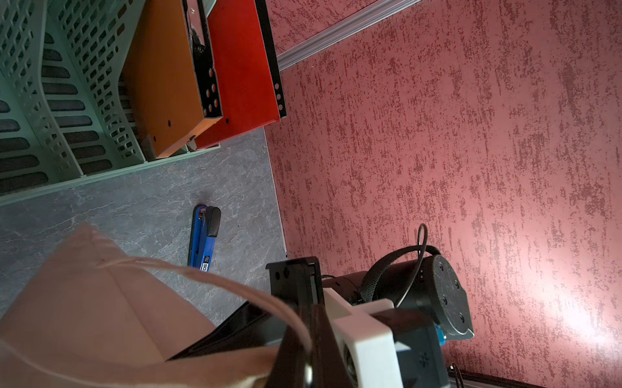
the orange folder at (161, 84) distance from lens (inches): 10.9
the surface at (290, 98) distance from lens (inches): 31.3
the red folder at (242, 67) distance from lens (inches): 13.0
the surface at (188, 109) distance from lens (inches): 9.4
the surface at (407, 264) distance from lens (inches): 7.7
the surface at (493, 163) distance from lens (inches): 21.7
